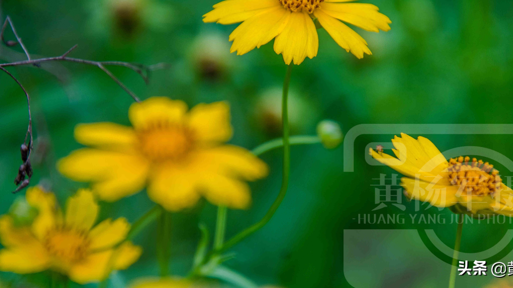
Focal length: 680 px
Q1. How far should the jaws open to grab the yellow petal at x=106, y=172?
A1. Approx. 1.1 centimeters

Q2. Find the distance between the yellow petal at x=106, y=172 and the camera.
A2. Approx. 15.2 centimeters

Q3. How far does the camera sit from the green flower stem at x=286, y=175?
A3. Approx. 16.2 centimeters

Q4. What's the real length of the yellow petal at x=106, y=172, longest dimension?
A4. Approx. 2.0 centimeters

